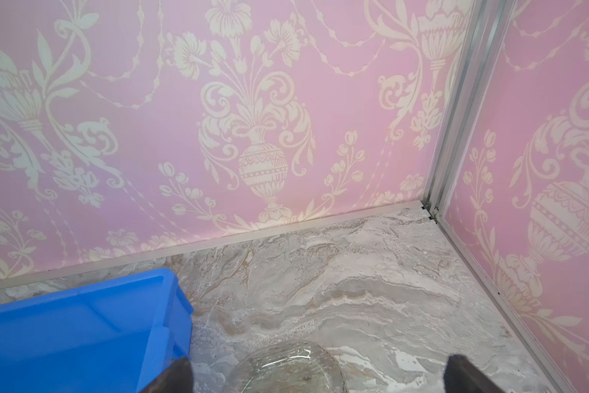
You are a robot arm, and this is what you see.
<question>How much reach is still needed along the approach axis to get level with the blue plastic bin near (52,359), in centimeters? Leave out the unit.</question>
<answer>17.1</answer>
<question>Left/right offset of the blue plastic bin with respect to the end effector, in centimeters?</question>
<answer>left 35.0</answer>
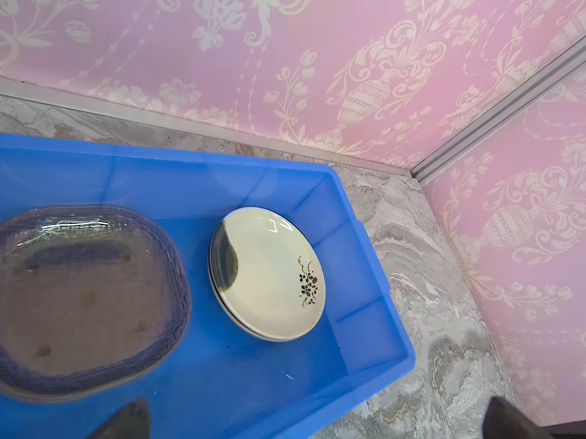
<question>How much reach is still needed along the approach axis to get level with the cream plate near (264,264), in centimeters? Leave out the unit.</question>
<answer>27.8</answer>
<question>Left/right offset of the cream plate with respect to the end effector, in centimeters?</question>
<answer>left 5.7</answer>
